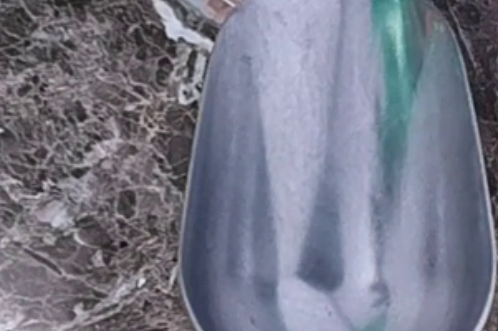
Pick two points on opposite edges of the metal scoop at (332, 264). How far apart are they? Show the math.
Physical size ≈ 5.7 cm
Edges: (181, 264), (493, 264)
Size in pixels = 493 − 181 = 312 px
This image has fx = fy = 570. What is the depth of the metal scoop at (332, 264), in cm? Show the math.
Distance = focal length × physical size ÷ size in pixels = 570 × 5.7 ÷ 312 = 10.4 cm
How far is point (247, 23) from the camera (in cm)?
12.3
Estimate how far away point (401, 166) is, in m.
0.11
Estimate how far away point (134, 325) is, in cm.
21.1
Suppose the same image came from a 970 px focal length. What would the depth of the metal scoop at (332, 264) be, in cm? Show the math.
Distance = focal length × physical size ÷ size in pixels = 970 × 5.7 ÷ 312 = 17.7 cm
